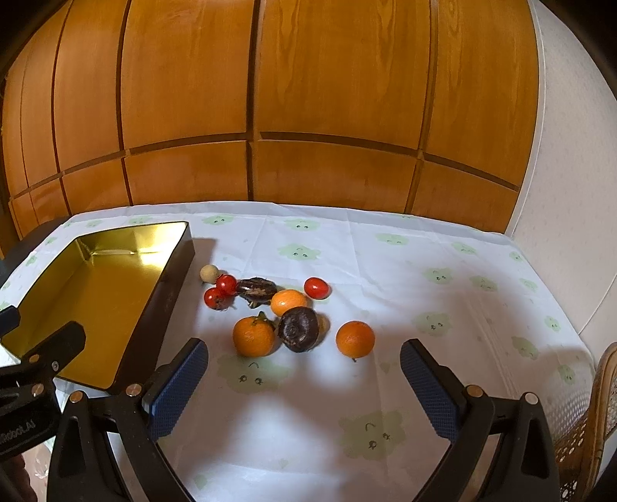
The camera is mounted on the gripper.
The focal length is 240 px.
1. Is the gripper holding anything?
No, there is nothing between its fingers.
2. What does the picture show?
A robot gripper faces a table with a patterned white cloth, holding a group of small round orange, red and dark fruit-like items beside a gold-lined open box, with wood panelling behind.
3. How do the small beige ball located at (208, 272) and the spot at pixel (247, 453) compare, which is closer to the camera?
The spot at pixel (247, 453)
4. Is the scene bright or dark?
Bright
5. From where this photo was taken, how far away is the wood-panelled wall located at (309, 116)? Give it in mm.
445 mm
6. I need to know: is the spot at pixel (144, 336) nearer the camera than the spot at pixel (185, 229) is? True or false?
True
